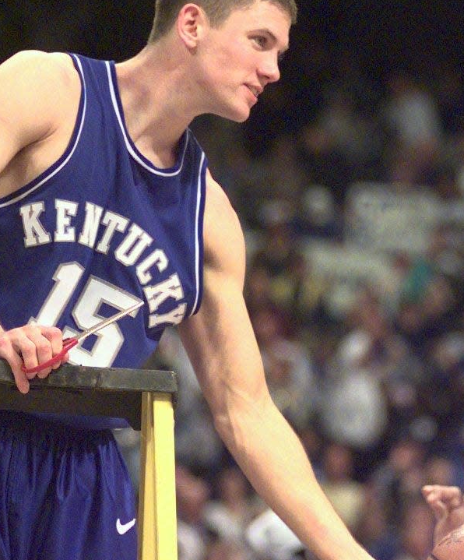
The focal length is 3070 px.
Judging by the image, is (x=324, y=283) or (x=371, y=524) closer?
(x=371, y=524)

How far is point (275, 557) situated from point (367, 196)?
1329cm

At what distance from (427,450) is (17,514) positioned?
1470 centimetres

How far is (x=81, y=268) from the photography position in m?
7.02

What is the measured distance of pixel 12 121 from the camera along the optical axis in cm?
669

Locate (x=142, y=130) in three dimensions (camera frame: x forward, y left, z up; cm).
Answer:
(724, 21, 35)

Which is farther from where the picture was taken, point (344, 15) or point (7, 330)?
point (344, 15)

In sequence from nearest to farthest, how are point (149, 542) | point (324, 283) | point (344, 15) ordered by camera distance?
point (149, 542) → point (324, 283) → point (344, 15)

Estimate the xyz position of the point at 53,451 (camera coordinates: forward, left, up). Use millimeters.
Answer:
(7144, 416, -399)

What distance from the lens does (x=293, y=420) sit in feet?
70.2

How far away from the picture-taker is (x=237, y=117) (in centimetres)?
719

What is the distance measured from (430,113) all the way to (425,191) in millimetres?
1853

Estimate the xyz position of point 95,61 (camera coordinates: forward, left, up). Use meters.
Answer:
(7.29, 0.32, 0.52)

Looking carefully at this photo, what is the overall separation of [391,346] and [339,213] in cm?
404

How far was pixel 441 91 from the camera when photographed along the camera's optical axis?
98.6 ft

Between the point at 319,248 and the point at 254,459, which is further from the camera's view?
the point at 319,248

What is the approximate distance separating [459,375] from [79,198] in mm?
15839

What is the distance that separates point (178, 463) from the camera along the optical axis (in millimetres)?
21014

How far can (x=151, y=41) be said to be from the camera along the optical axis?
743 centimetres

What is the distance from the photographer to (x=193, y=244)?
731cm

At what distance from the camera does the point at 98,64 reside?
735 centimetres

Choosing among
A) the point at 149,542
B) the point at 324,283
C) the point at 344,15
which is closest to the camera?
the point at 149,542

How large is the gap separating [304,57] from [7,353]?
2471 centimetres
